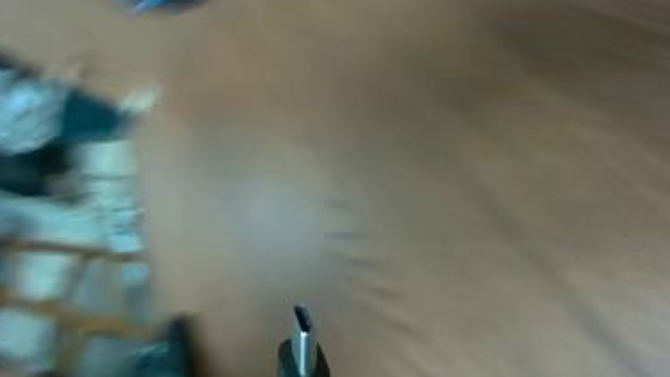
Distance between the surface at [399, 182] and the surface at [600, 341] please
Answer in cm. Roughly is fine. Don't use digits.

eighteen centimetres

Distance between the surface at [290, 234] and the surface at [555, 182] please
Answer in cm. Roughly is fine. Don't use digits.

twenty-three centimetres

Distance between the surface at [207, 51] and the surface at [553, 280] please
Answer in cm. Roughly is fine. Don't use digits.

fifty-five centimetres

Need to know the nearer one: the surface at [364, 261] or the surface at [207, 51].

the surface at [364, 261]

Tell me if the surface at [290, 234] is nearer to the camera than 100 centimetres. Answer yes or no.

yes

Give me the range from the camera to the surface at [399, 182]. Answer in cm. Roughly is fine. Don't use digits.

forty-two centimetres

How far does the surface at [555, 182] lie from the point of view of this shot in cm? Roughly is fine. Don't use digits.

thirty-three centimetres

